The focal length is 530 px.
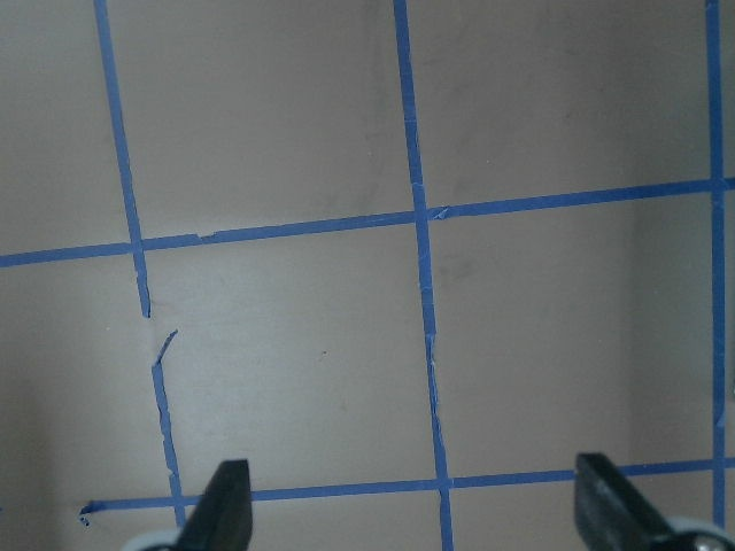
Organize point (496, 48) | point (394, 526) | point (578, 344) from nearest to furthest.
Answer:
point (496, 48) < point (578, 344) < point (394, 526)

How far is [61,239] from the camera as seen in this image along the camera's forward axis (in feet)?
1.527

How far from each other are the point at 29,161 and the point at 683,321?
1.874 feet

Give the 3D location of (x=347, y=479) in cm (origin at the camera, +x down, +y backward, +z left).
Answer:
(18.5, -48.5, 2.0)

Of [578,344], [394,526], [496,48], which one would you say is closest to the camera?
[496,48]

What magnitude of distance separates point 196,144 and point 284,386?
8.71 inches

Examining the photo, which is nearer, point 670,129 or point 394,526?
point 670,129

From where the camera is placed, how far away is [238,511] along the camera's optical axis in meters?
0.132

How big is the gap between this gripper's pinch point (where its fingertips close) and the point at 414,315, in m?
0.300

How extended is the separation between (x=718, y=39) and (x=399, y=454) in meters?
0.426

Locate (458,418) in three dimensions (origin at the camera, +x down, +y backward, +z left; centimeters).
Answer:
(12.6, -47.0, -7.8)

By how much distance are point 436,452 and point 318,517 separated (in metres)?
0.126

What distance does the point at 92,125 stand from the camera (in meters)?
0.448

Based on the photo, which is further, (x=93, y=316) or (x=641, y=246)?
(x=93, y=316)

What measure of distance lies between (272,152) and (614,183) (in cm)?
28.0

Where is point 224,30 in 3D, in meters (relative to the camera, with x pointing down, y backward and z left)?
(-0.198, -0.431, 0.117)

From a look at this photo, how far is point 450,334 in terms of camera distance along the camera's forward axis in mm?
459

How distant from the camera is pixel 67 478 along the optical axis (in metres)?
0.501

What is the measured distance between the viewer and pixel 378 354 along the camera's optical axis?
1.528 feet

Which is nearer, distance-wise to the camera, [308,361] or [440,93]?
[440,93]

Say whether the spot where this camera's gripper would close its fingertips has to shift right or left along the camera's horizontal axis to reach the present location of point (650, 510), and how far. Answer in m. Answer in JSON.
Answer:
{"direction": "right", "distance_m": 0.048}

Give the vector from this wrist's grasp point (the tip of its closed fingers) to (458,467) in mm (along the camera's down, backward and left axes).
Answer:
(114, -317, -68)

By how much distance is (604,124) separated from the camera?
42.5cm

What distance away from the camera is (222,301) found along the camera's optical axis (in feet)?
1.529

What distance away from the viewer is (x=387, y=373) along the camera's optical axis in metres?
0.468

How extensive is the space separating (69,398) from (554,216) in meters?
0.459

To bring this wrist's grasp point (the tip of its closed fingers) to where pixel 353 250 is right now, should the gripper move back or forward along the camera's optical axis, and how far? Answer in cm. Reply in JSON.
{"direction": "forward", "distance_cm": 29.3}
